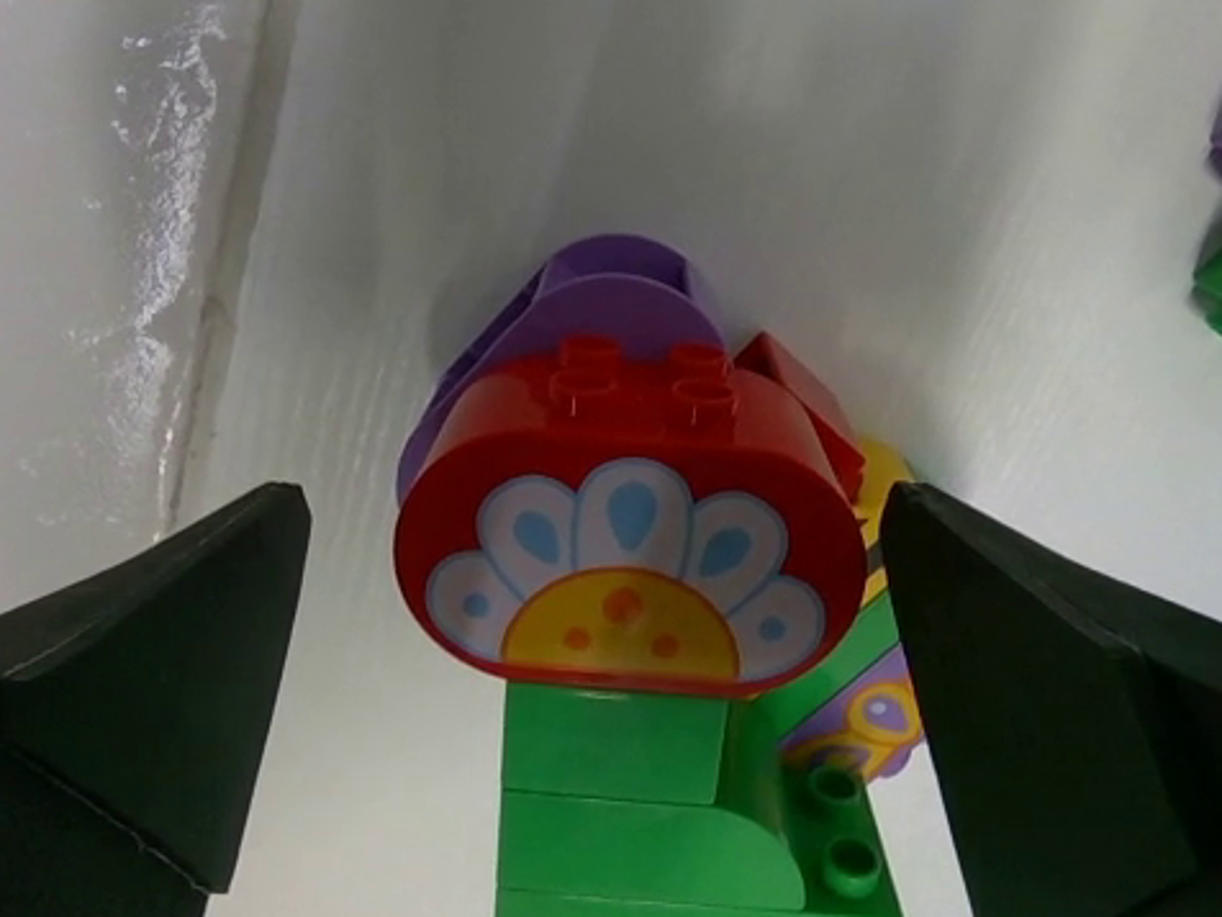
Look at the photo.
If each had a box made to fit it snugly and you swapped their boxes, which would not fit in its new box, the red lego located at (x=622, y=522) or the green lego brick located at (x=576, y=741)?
The red lego.

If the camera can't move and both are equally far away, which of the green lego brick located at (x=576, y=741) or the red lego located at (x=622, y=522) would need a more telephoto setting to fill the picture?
The green lego brick.

